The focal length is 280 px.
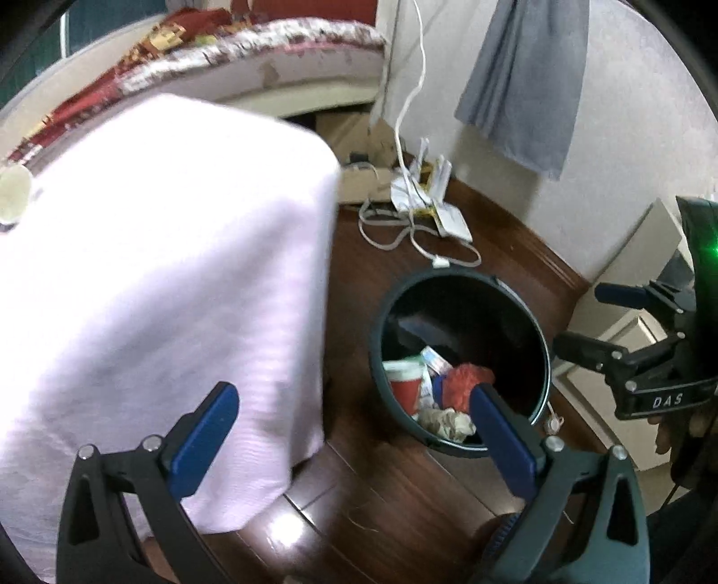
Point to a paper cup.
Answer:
(11,190)

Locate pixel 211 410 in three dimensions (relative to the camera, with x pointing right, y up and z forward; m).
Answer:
(-0.051, -0.037, 0.085)

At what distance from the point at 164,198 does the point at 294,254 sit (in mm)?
72

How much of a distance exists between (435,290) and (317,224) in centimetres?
28.0

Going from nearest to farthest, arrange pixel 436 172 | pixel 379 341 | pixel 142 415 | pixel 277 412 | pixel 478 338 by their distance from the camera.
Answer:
1. pixel 142 415
2. pixel 277 412
3. pixel 379 341
4. pixel 478 338
5. pixel 436 172

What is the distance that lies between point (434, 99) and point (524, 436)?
0.979 meters

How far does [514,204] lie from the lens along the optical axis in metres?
0.710

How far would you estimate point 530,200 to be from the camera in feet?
2.160

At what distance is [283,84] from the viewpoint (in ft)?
1.745

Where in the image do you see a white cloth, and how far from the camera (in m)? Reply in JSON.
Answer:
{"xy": [156, 269], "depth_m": 0.089}

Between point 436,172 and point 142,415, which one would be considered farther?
point 436,172

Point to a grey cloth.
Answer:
[530, 80]

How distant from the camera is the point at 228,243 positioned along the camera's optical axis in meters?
0.106

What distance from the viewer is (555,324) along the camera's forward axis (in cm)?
61.7

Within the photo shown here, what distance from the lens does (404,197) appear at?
79.7 centimetres

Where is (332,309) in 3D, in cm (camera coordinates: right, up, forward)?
(-4.0, -0.5, 59.8)

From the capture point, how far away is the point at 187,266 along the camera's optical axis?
9.7 centimetres

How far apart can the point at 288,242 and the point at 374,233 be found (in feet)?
2.113

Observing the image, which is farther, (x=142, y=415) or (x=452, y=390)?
(x=452, y=390)

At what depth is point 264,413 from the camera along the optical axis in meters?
0.192
